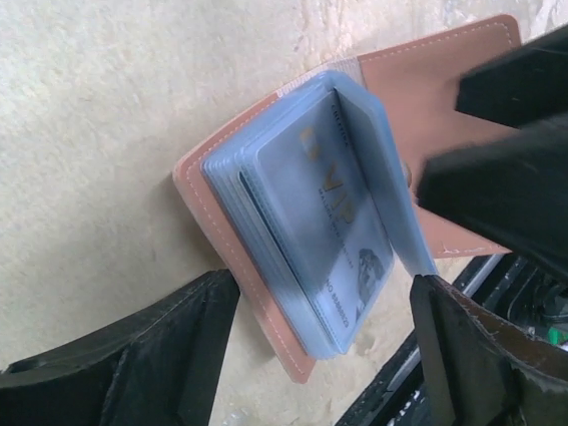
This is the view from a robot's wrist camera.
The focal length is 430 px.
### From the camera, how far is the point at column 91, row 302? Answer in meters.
0.147 meters from the camera.

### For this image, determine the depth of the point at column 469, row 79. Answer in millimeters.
The camera is 135 millimeters from the point at column 469, row 79.

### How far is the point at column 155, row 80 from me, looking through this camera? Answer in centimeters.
14.6 centimeters.

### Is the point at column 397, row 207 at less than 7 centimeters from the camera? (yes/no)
no

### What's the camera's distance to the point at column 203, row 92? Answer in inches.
Looks like 6.1 inches.

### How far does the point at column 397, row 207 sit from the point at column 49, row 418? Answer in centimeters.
They're about 11.9 centimeters apart.

